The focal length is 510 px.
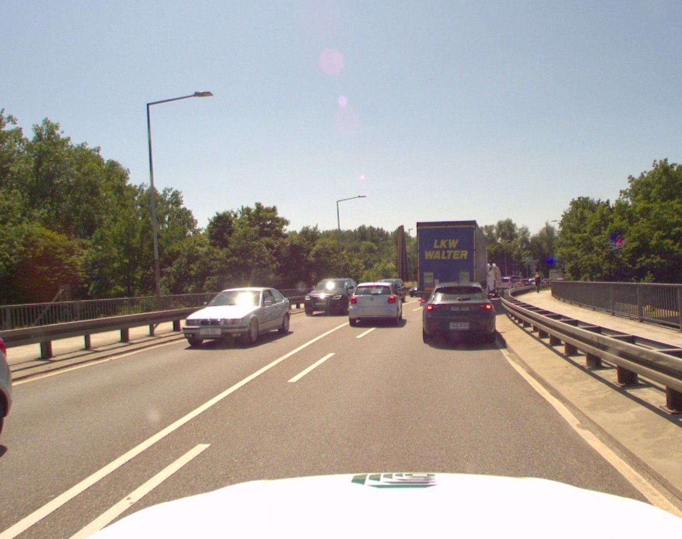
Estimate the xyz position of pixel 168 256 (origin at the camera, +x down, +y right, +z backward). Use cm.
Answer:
(-124, -1702, -5325)

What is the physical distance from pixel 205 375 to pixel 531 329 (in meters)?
8.21

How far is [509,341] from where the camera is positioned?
11.4 meters

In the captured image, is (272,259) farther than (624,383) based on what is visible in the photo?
Yes

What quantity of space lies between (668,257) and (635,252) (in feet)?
11.7

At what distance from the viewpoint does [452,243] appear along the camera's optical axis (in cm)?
2176

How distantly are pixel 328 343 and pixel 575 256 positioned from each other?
5289cm

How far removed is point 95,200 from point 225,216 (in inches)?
1328

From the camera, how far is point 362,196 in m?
43.9

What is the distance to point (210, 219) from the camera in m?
45.6

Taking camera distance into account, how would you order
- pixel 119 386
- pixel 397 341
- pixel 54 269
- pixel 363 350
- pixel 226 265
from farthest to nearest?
pixel 54 269 → pixel 226 265 → pixel 397 341 → pixel 363 350 → pixel 119 386

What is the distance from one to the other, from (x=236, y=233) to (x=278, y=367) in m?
34.3

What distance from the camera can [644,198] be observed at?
66.3 meters

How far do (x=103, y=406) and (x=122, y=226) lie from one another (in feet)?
159

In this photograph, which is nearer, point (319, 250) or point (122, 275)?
point (319, 250)

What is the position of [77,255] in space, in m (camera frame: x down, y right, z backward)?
(-1.46, -28.10, -58.30)

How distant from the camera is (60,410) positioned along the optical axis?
647 centimetres

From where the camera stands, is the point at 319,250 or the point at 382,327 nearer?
the point at 382,327

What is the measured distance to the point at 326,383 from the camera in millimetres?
7560

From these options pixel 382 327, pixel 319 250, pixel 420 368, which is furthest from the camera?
pixel 319 250

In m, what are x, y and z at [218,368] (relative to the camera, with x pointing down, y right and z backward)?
(1.71, -2.08, -9.11)

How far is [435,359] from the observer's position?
9.57 m

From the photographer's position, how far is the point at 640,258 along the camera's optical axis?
48.0 metres
